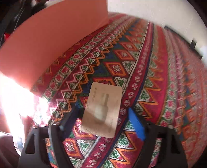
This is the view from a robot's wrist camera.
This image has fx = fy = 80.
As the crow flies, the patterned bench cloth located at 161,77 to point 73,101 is 157 mm.
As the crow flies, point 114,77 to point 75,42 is 148 mm.
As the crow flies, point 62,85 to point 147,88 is 144 mm.
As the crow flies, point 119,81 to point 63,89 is 94 mm.
